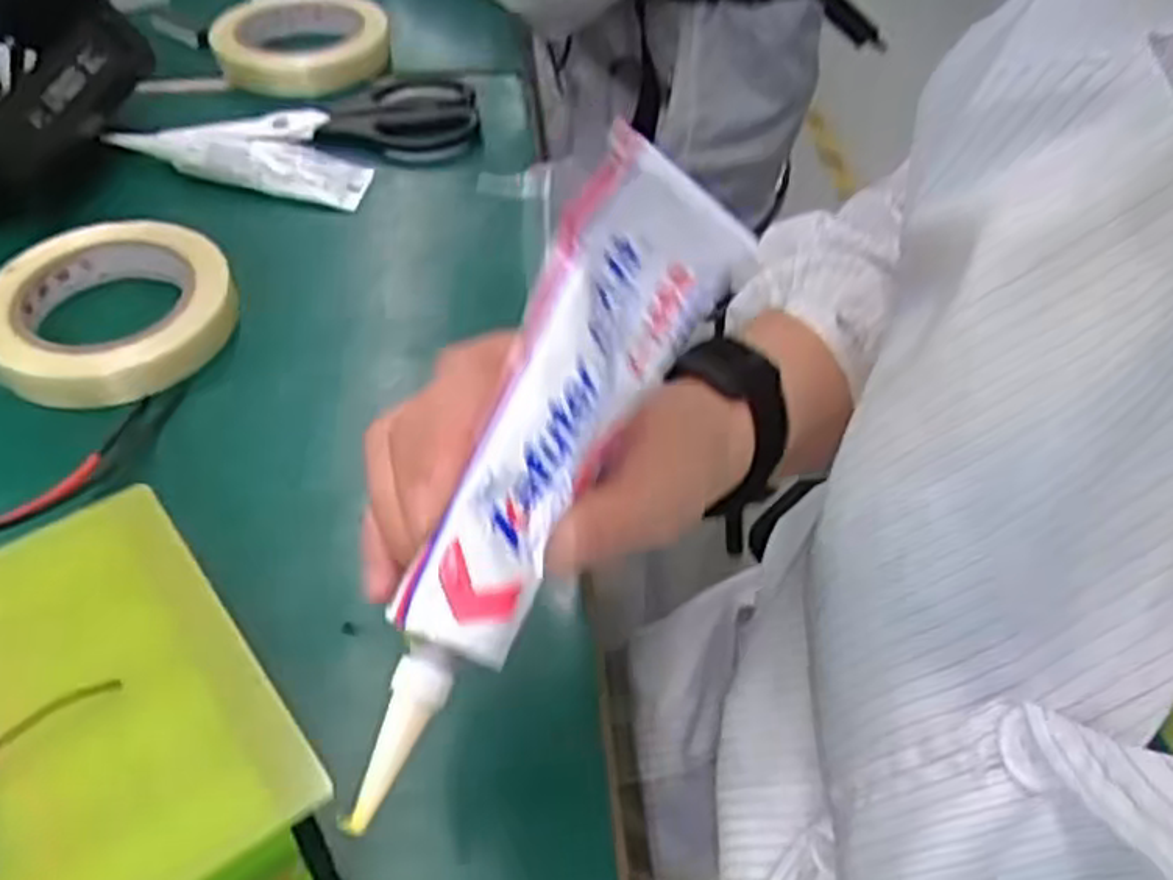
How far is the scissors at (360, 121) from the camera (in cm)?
64.8
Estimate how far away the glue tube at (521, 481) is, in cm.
26.1
